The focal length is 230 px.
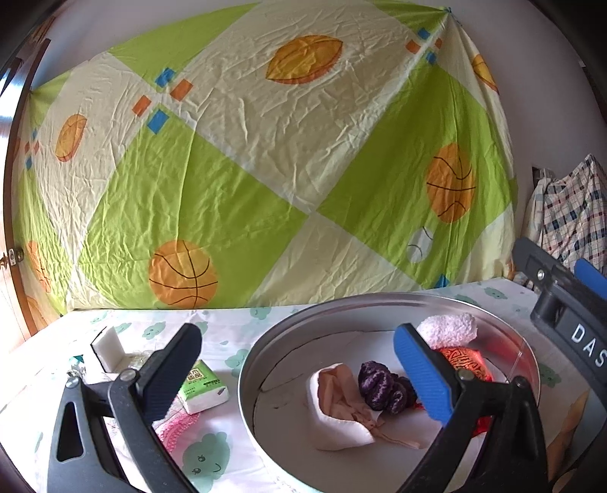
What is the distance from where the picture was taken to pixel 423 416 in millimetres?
150

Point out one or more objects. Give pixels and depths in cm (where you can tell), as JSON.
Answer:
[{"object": "tin", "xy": [265, 341], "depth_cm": 22.2}, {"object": "table", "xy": [235, 322], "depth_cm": 38.7}, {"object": "tissue pack", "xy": [205, 386], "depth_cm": 19.8}, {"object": "sponge", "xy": [108, 347], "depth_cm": 23.8}, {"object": "sock", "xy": [337, 413]}, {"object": "scrunchie", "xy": [379, 386], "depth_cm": 16.1}]

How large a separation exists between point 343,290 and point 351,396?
0.878 ft

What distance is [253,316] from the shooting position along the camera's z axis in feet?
1.321

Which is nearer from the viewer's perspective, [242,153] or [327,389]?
[327,389]

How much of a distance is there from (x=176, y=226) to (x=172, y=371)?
341 millimetres

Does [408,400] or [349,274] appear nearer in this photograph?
[408,400]

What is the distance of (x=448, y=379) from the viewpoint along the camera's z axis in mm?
61

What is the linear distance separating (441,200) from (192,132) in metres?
0.474

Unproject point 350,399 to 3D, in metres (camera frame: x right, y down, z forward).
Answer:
(0.049, 0.128, 0.180)

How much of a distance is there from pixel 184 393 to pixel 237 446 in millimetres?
75

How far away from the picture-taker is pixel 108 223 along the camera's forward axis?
1.153ft

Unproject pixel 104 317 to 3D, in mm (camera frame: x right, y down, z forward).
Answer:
(-461, 140, 401)

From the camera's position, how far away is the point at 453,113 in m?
0.330

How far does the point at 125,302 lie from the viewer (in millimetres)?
412

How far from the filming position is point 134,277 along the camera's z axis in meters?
0.388

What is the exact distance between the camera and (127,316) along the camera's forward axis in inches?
16.13

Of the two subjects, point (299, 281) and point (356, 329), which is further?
point (299, 281)
